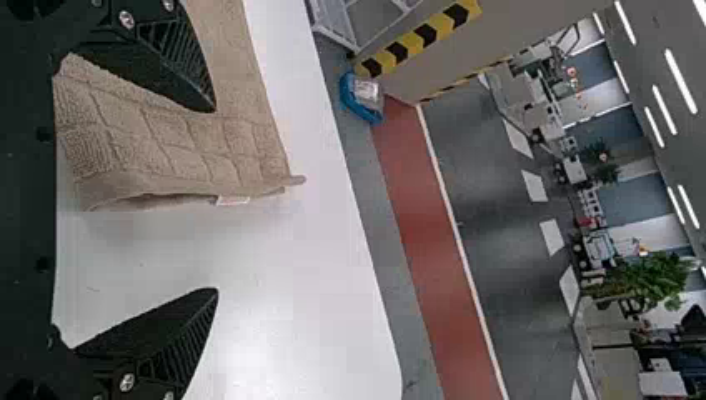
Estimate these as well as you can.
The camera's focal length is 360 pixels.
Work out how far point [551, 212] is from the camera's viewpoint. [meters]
approx. 7.31 m
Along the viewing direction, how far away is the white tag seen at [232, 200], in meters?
approx. 0.26 m
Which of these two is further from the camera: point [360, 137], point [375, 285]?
point [360, 137]
